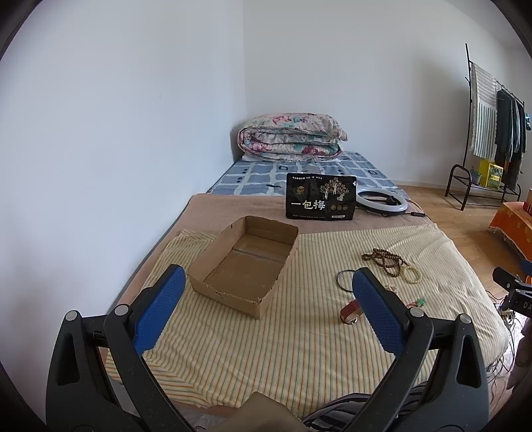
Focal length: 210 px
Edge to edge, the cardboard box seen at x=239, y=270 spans 18 cm.
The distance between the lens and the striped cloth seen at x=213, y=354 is 28 cm.
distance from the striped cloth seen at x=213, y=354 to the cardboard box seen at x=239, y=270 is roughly 22 cm
